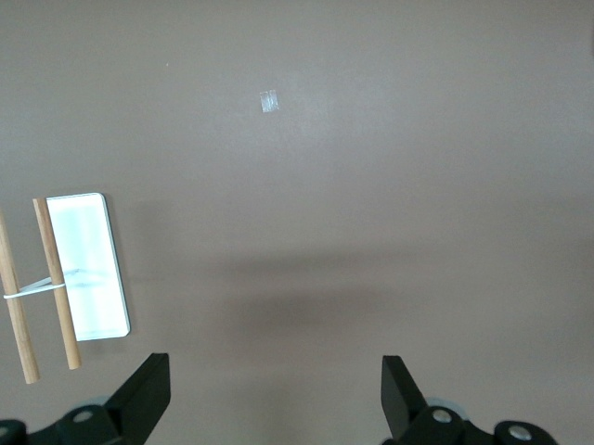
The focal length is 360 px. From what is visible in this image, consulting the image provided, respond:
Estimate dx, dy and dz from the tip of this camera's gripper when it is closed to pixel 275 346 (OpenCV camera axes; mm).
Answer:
(-31, 140, 441)

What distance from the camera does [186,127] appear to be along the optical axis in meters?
0.553

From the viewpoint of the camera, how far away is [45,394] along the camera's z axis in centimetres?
62.9

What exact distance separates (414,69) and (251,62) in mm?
243

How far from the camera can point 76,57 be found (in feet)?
1.776

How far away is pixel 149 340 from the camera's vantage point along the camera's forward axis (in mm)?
609

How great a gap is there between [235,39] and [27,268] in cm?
50.4

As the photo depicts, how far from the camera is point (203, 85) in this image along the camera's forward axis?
0.543 m

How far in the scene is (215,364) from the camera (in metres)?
0.613

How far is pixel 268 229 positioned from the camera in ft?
1.886

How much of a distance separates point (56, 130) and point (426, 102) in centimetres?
57.4

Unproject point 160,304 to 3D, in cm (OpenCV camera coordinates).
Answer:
(-23.3, 13.1, 59.9)

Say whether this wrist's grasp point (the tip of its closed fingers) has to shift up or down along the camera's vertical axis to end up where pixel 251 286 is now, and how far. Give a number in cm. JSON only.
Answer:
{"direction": "down", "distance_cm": 3.7}

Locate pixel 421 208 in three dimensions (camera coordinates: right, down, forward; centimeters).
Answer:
(19.1, -2.9, 56.4)

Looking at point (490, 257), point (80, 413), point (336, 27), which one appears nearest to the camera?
point (80, 413)

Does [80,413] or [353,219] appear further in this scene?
[353,219]

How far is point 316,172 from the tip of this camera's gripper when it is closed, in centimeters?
42.3

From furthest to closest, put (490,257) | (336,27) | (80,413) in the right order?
(490,257)
(336,27)
(80,413)

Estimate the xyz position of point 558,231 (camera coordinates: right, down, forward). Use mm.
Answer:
(409, 8, 564)

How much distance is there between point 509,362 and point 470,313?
11.1 centimetres

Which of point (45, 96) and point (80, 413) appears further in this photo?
point (45, 96)

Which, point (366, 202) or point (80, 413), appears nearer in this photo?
point (80, 413)

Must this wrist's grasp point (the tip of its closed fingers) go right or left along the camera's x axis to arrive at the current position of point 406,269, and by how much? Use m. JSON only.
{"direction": "right", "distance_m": 0.181}

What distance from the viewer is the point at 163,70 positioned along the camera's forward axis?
541 millimetres

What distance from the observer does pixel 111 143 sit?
1.837 ft

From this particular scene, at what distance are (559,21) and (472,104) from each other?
0.162 metres

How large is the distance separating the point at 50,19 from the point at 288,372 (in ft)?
2.182
